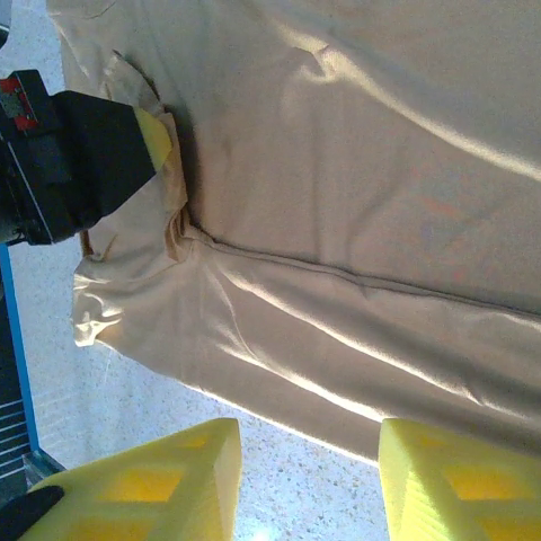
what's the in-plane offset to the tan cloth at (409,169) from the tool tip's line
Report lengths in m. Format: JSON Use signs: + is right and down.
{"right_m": 0.05, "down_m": -0.03}

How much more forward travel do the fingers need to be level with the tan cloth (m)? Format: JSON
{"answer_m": 0.13}

